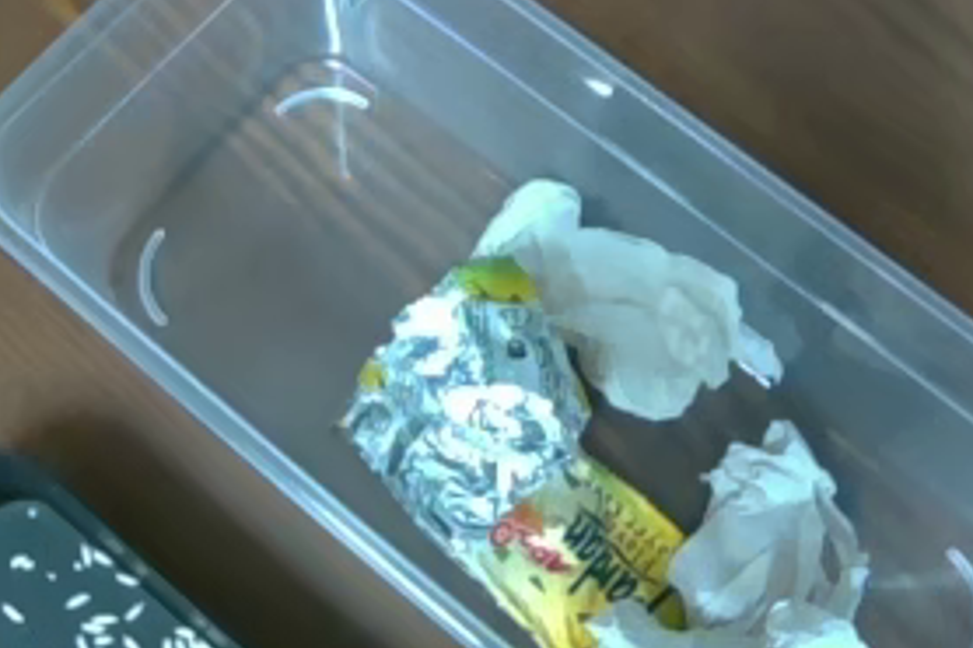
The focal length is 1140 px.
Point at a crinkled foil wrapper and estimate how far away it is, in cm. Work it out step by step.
Position in the image: (467, 418)
Opposite edges: (400, 312), (540, 483)
Size in the image = sqrt((540 - 400)^2 + (483 - 312)^2) = 221 px
True size ≈ 6.2 cm
Distance from the camera = focal length * true size / size in the image = 1140 * 6.2 / 221 = 32.0 cm
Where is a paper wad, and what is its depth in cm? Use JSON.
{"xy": [771, 569], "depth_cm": 31.7}
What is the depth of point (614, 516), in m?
0.34
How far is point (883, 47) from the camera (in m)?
0.42
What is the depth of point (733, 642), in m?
0.31
